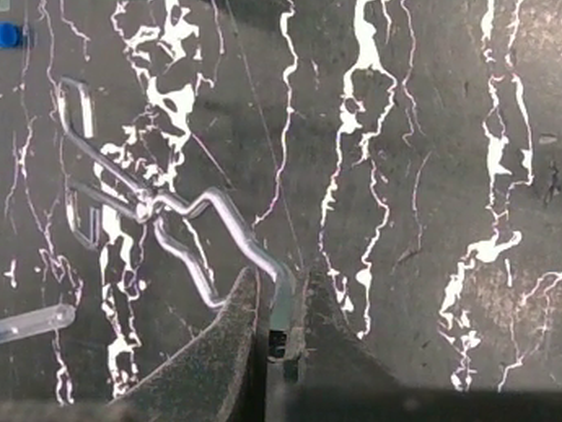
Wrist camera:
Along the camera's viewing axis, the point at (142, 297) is 37.4 centimeters out.
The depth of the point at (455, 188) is 29.2 centimeters.
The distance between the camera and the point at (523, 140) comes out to 27.7 centimeters.
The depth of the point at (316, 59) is 31.2 centimeters.
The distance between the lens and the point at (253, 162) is 33.4 centimeters.
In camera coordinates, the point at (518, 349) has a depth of 28.9 centimeters.
